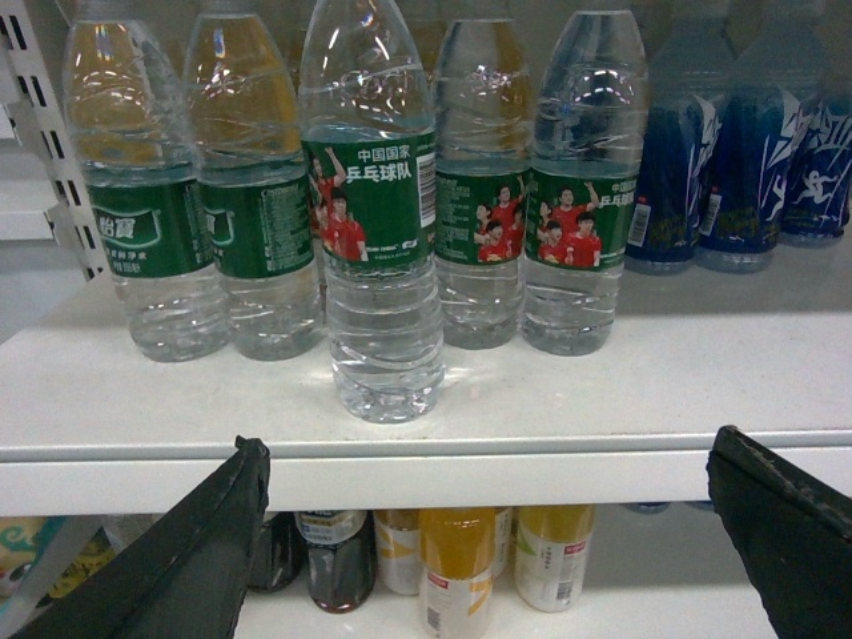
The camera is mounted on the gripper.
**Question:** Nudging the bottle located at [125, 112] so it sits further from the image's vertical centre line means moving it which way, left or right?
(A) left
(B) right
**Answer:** (A)

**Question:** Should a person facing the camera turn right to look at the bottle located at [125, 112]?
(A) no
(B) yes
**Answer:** (B)

